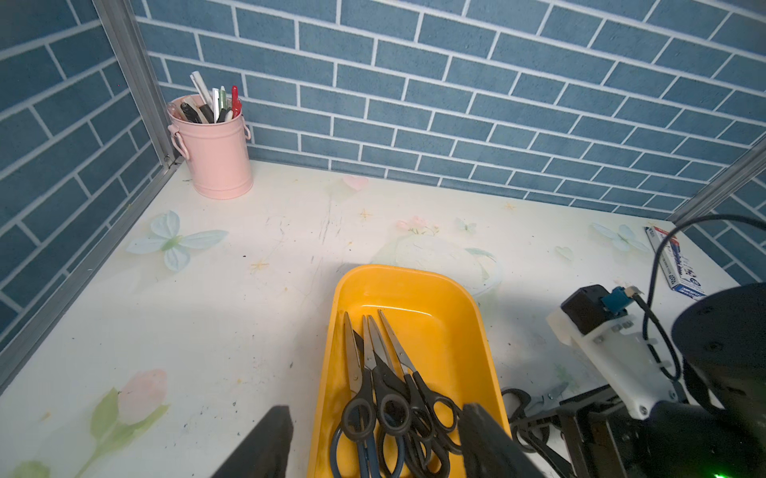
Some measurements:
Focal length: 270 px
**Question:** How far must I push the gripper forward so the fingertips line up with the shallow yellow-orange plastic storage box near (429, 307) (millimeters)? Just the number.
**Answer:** 227

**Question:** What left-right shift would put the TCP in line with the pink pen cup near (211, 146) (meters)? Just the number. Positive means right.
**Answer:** -0.238

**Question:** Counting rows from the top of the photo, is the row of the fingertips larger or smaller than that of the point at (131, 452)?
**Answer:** smaller

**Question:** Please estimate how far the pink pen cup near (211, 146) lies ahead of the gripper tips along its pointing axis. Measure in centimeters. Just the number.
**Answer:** 35.5

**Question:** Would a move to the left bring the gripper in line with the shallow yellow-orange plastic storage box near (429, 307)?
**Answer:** no

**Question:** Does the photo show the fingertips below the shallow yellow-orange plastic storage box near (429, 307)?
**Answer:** yes

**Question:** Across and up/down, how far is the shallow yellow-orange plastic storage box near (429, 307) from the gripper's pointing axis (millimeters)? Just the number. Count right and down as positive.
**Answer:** (73, 131)

